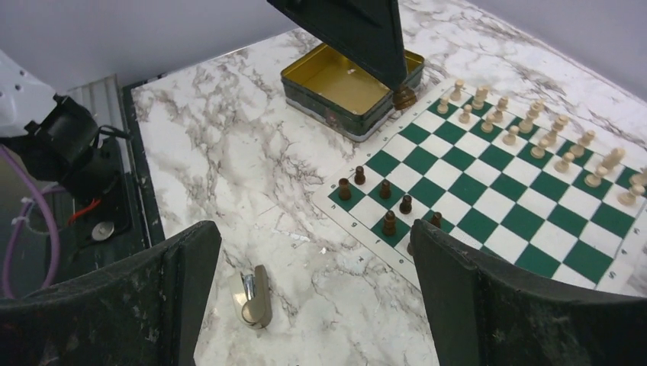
If I'm looking through this camera, how far away is the green-and-white checked board seen at (522, 210)?
40.6 cm
Would the gripper have to move left or right to meet the green-and-white checked board seen at (522, 210)?
Right
